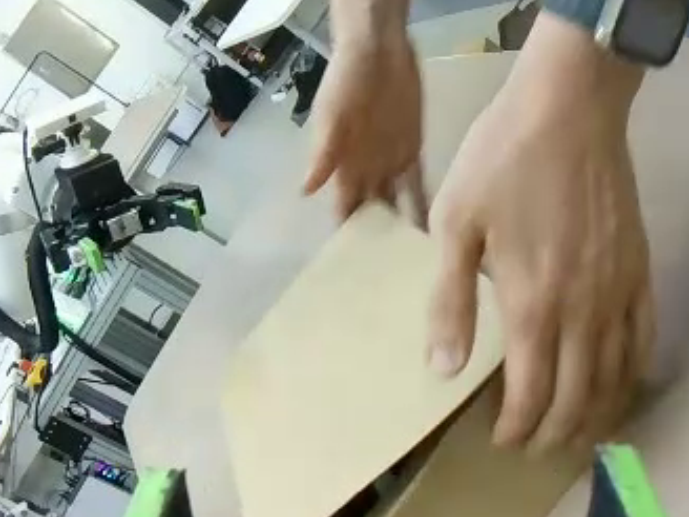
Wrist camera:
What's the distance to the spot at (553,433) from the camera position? around 33.9 cm
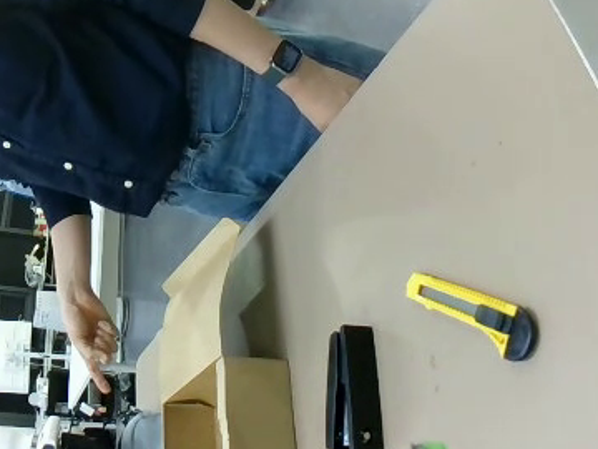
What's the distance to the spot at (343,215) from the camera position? around 64.3 cm
